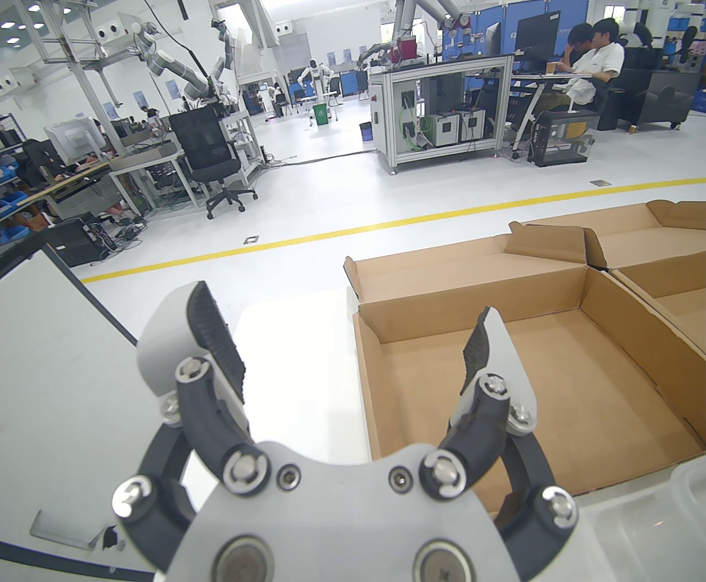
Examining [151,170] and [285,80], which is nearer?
[151,170]

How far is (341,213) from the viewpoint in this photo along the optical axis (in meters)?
2.434

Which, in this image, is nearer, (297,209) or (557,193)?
(557,193)

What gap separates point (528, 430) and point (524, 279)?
0.325 metres

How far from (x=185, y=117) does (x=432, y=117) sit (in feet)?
8.583

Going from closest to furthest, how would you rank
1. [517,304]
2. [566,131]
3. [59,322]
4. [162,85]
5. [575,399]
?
[575,399]
[517,304]
[59,322]
[566,131]
[162,85]

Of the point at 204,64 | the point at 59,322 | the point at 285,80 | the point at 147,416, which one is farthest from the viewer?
the point at 285,80

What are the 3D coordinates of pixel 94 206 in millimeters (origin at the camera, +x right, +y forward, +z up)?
(-3015, 2995, 1067)

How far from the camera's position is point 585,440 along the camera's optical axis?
23.7 cm

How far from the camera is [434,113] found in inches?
115.77

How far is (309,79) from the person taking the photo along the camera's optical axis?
556.5cm

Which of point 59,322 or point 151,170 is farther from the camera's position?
point 151,170

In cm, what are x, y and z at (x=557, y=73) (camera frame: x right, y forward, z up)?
(203.9, 227.2, 212.1)

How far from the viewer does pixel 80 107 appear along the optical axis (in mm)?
3457

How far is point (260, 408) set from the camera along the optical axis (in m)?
0.333

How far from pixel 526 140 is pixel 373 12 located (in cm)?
407.0

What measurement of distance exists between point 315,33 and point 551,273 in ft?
22.612

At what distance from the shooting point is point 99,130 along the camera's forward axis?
125.99 inches

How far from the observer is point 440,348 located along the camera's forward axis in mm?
350

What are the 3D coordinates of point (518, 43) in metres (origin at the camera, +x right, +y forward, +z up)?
(1.803, 2.475, 2.607)

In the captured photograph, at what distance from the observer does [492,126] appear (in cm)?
285.9

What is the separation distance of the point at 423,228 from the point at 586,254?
1.738 metres

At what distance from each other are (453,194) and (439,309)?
92.07 inches
